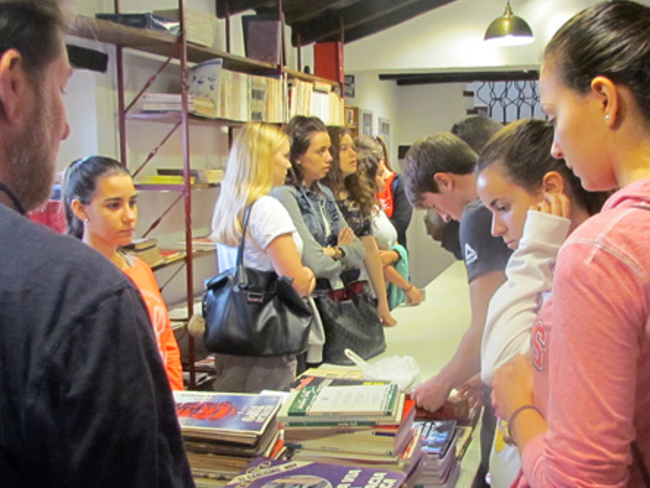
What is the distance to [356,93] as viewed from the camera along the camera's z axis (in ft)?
25.6

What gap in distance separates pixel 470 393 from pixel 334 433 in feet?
1.94

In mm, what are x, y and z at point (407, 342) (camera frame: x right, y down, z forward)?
(315, 372, 2899)

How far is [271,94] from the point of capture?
5.04 meters

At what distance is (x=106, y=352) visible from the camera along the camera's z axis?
66 cm

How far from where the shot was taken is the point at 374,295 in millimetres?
3026

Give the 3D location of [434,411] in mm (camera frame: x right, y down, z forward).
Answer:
(261, 399, 1815)

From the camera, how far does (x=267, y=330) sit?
8.32ft

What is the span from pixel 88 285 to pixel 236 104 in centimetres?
406

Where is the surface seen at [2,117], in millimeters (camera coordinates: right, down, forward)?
(-299, -116, 753)

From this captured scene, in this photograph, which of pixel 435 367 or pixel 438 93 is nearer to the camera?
pixel 435 367

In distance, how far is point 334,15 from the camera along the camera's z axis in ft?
21.4

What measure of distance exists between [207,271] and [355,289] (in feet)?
7.75

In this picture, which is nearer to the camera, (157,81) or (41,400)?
(41,400)

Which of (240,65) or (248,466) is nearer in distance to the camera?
(248,466)

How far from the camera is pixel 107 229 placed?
2.56 metres

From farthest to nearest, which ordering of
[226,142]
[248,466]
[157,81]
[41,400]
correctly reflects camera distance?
[226,142]
[157,81]
[248,466]
[41,400]

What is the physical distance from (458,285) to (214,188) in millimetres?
1798

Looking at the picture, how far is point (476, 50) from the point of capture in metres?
6.86

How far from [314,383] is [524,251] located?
0.54 metres

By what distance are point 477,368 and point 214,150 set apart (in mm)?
3698

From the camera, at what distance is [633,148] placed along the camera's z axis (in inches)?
38.7

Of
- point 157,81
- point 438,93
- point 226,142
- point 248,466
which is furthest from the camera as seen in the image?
point 438,93
